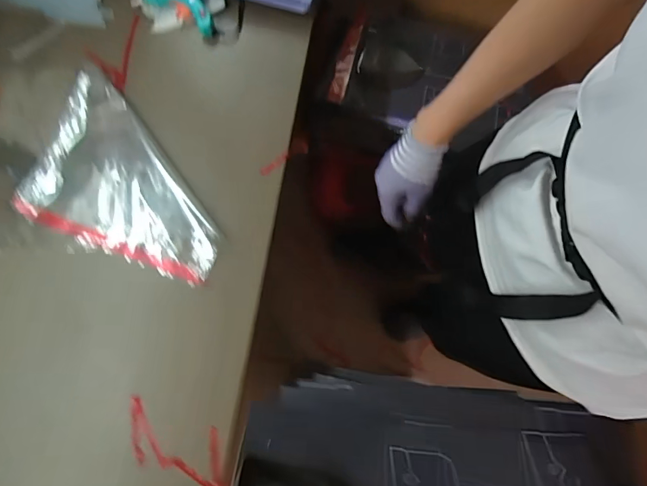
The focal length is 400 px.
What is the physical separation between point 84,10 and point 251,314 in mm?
617

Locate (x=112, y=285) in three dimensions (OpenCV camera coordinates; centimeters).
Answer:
(-29.2, 5.8, 56.8)

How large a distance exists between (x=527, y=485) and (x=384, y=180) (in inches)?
14.68

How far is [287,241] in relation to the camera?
116.5 centimetres

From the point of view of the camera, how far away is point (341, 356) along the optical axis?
1257 millimetres

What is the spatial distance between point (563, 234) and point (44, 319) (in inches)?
25.20

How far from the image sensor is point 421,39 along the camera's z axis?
2.978 feet

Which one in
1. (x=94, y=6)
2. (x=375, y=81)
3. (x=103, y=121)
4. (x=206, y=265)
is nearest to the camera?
(x=206, y=265)

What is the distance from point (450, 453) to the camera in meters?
0.466

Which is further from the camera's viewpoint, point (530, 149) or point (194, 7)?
point (194, 7)

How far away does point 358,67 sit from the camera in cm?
85.8

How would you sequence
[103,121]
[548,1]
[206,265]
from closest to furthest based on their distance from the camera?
1. [548,1]
2. [206,265]
3. [103,121]

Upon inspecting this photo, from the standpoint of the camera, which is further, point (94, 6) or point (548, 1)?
point (94, 6)

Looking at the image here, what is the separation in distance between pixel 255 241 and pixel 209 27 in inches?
14.27

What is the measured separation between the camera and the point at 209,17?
64.3 centimetres

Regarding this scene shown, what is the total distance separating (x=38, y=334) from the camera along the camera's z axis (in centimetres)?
56.0

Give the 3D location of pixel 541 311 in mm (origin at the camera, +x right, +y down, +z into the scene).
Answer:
(193, 60, 352)

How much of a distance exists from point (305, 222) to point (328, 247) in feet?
0.344

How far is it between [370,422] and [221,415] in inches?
7.71

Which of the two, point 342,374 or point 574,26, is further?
point 342,374

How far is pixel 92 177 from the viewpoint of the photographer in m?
0.612

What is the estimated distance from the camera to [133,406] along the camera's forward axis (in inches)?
20.79

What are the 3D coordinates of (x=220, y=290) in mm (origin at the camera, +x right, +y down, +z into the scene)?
(-147, 67, 578)
